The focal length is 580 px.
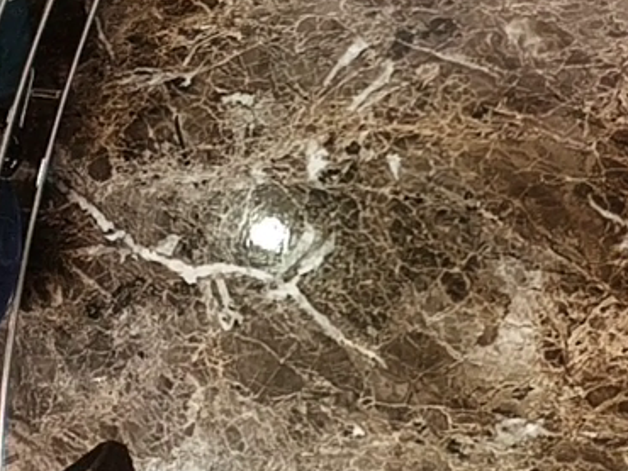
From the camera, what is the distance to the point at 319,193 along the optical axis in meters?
0.216

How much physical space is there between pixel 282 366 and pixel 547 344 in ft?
0.315

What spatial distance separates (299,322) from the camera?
21.4 centimetres

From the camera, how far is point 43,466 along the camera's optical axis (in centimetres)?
26.7

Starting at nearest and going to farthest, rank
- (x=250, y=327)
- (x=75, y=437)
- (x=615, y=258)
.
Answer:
(x=615, y=258) < (x=250, y=327) < (x=75, y=437)

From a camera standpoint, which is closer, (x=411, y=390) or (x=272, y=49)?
(x=411, y=390)

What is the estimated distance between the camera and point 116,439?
24.7cm

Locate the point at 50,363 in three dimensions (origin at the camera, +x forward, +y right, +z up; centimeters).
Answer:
(26.9, -13.3, -6.5)

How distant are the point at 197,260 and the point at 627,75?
0.178 m

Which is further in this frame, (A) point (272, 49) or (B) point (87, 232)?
(B) point (87, 232)

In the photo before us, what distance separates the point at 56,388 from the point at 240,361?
112 mm

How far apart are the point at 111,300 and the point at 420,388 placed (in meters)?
0.144

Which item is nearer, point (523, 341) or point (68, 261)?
point (523, 341)

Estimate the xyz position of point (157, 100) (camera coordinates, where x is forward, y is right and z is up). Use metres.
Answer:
(0.256, -0.073, 0.061)

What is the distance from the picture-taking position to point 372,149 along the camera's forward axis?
20.9 cm

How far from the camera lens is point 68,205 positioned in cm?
27.4

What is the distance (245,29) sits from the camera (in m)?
0.240

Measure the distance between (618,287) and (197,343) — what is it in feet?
0.525

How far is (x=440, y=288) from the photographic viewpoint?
193 millimetres

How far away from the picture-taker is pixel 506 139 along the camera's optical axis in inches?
7.41

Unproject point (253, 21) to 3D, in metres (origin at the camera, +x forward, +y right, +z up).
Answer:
(0.239, -0.027, 0.092)

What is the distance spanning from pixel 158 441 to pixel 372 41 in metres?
0.188

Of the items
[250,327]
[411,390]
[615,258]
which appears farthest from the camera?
[250,327]
